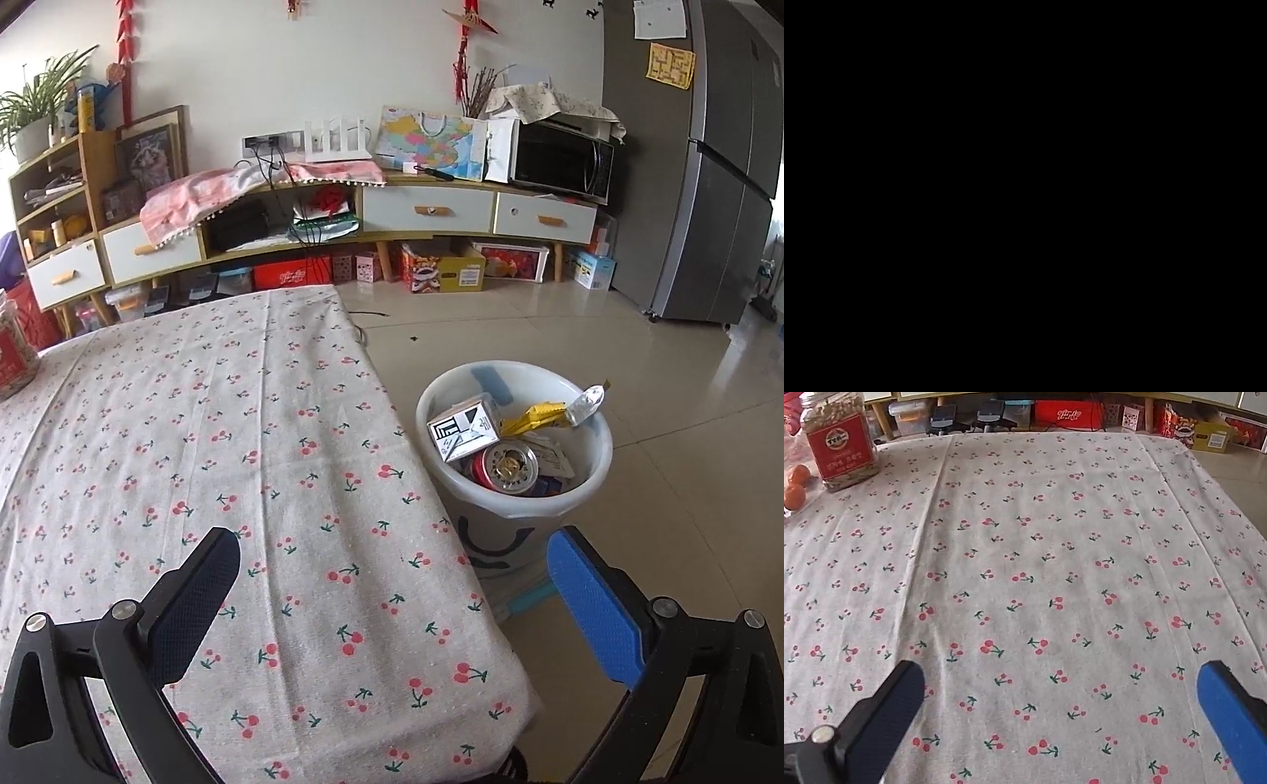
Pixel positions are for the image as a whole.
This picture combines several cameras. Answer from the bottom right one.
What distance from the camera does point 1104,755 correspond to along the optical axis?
0.624 feet

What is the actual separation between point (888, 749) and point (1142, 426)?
143.6cm

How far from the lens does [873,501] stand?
37.0 cm

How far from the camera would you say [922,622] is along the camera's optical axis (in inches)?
10.26

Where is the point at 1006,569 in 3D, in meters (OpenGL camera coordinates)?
(-0.017, 0.017, -0.300)

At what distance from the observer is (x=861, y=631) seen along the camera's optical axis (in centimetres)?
25.3

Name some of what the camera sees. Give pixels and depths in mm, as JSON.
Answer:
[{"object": "cherry-print tablecloth", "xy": [1021, 557], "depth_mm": 309}, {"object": "red label", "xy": [837, 438], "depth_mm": 344}]

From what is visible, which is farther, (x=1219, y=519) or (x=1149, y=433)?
(x=1149, y=433)

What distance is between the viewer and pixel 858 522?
0.34 metres

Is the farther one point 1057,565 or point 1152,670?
point 1057,565

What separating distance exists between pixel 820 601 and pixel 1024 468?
29.6 centimetres

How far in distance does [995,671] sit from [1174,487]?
32.3 centimetres

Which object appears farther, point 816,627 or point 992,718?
point 816,627

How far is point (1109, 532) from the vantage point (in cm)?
32.8

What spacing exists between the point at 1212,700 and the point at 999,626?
0.616 feet

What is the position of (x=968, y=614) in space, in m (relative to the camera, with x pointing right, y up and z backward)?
(-0.048, -0.022, -0.270)

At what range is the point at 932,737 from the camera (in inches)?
7.89

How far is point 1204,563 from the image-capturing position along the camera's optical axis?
0.965ft
